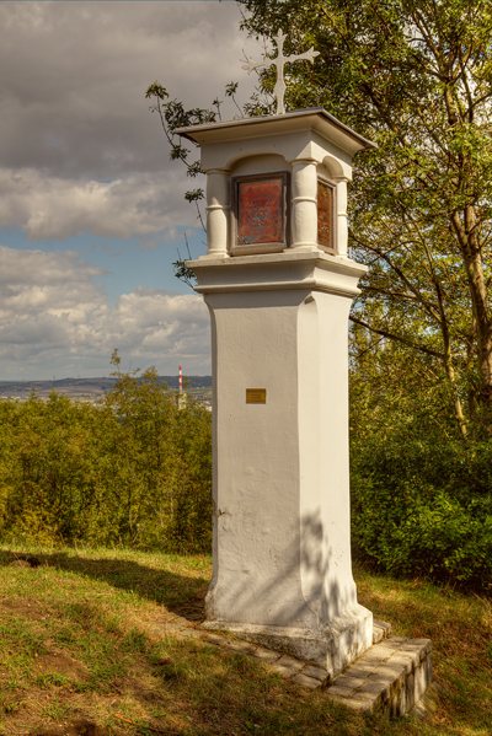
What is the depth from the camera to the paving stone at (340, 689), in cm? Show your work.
Opposite edges: (327, 689), (354, 692)
Physical span across the line of sight ≈ 20.0 cm
Span in the image = sqrt((354 - 327)^2 + (692 - 689)^2) = 27 px
Focal length ≈ 770 px
Distance from the camera = focal length * physical span / span in the image = 770 * 20.0 / 27 = 570.4 cm
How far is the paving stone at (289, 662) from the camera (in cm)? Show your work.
Opposite edges: (278, 659), (302, 668)
Physical span across the line of sight ≈ 19.2 cm
Span in the image = sqrt((302 - 278)^2 + (668 - 659)^2) = 26 px
Distance from the camera = focal length * physical span / span in the image = 770 * 19.2 / 26 = 568.6 cm
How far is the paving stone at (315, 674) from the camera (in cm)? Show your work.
Opposite edges: (304, 667), (327, 681)
Physical span across the line of sight ≈ 19.7 cm
Span in the image = sqrt((327 - 304)^2 + (681 - 667)^2) = 27 px
Distance from the camera = focal length * physical span / span in the image = 770 * 19.7 / 27 = 561.8 cm
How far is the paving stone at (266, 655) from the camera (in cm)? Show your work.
Opposite edges: (255, 649), (279, 658)
Physical span across the line of sight ≈ 19.5 cm
Span in the image = sqrt((279 - 255)^2 + (658 - 649)^2) = 26 px
Distance from the camera = focal length * physical span / span in the image = 770 * 19.5 / 26 = 577.5 cm
